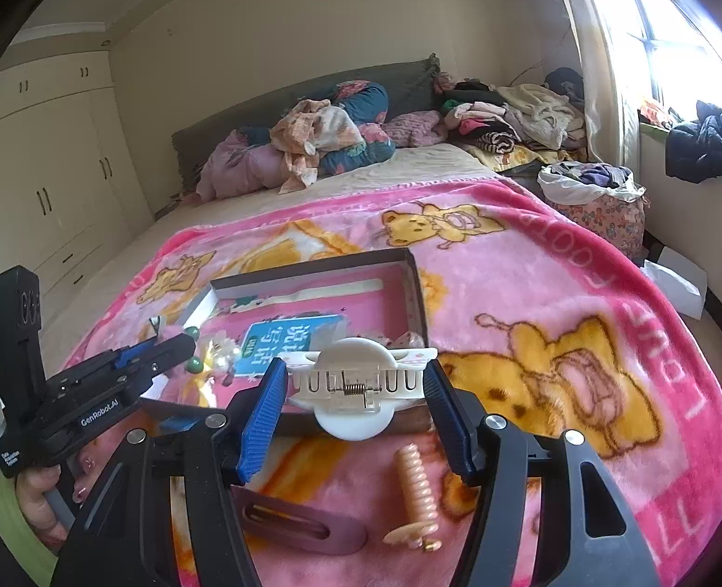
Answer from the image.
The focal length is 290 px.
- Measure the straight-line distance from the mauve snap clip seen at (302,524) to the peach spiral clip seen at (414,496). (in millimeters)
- 76 millimeters.
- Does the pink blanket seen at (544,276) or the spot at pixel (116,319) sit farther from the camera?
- The spot at pixel (116,319).
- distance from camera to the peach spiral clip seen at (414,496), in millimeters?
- 141 millimeters.
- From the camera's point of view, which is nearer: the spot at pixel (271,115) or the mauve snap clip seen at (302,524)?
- The mauve snap clip seen at (302,524).
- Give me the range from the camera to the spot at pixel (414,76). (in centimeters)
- 153 centimeters.
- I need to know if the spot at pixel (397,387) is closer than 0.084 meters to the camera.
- No.
